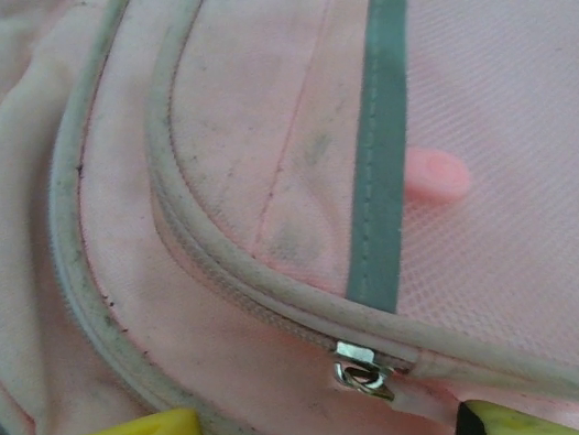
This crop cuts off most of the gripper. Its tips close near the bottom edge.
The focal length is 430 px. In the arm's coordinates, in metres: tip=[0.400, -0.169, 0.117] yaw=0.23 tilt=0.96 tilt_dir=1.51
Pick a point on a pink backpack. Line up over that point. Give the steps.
Pink backpack: pixel (292, 211)
Going straight down, the gripper lands at: (325, 426)
Offset right in the picture: about -0.015 m
Offset up in the picture: about 0.041 m
Picture right, in the arm's axes = (cos(yaw), sin(yaw)) = (cos(0.23), sin(0.23)) = (0.974, 0.228)
Picture up, in the arm's axes = (-sin(yaw), cos(yaw)) = (-0.228, 0.974)
Move = offset right * picture right + offset up * picture up = -0.015 * (0.974, 0.228) + 0.041 * (-0.228, 0.974) = (-0.024, 0.037) m
Target = tip + move = (0.400, -0.169) + (-0.024, 0.037) = (0.376, -0.132) m
Length of the move = sqrt((-0.024)^2 + 0.037^2) = 0.044 m
Lined up to begin with (within 0.02 m)? 0.044 >= 0.02, so no
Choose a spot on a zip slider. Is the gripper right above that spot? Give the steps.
Zip slider: pixel (366, 377)
Going straight down, the gripper lands at: (325, 426)
Offset right in the picture: about 0.003 m
Offset up in the picture: about 0.009 m
Picture right, in the arm's axes = (cos(yaw), sin(yaw)) = (cos(0.23), sin(0.23)) = (0.974, 0.228)
Picture up, in the arm's axes = (-sin(yaw), cos(yaw)) = (-0.228, 0.974)
Move = offset right * picture right + offset up * picture up = 0.003 * (0.974, 0.228) + 0.009 * (-0.228, 0.974) = (0.001, 0.009) m
Target = tip + move = (0.400, -0.169) + (0.001, 0.009) = (0.401, -0.160) m
Length of the move = sqrt(0.001^2 + 0.009^2) = 0.009 m
Lined up (within 0.02 m)? 0.009 < 0.02, so yes
